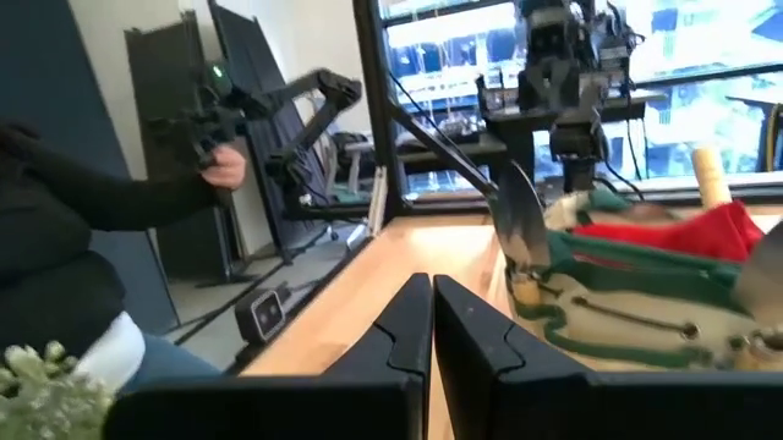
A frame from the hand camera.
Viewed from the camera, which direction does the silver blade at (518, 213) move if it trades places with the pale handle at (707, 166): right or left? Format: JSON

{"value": "right"}

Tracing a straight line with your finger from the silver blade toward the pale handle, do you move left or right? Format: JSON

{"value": "right"}

